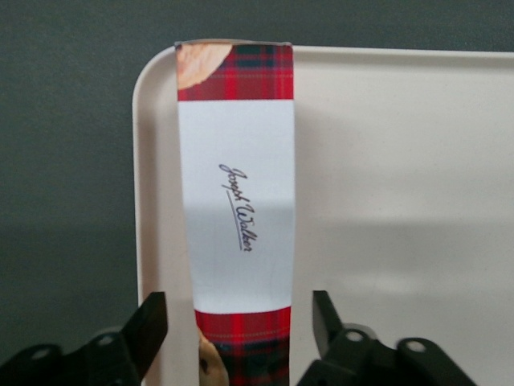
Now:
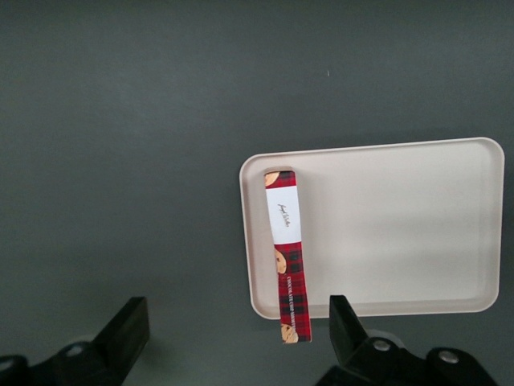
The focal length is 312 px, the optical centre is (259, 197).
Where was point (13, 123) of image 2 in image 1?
out of view
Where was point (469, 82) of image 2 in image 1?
out of view
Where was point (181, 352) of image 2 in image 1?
out of view
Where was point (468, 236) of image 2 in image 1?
out of view
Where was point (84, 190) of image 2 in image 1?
out of view
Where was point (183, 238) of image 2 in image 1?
out of view
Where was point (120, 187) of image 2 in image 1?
out of view
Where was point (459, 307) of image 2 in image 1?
out of view
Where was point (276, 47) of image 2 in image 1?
out of view
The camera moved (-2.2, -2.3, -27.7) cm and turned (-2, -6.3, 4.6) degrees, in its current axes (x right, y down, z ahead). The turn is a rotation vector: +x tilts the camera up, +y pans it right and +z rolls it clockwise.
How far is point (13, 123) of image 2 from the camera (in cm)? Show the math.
Match in image 1: out of view, so can't triangulate
Estimated depth ≈ 47.4 cm
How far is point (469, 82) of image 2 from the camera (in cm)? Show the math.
Match in image 1: out of view, so can't triangulate
Estimated depth ≈ 41.0 cm
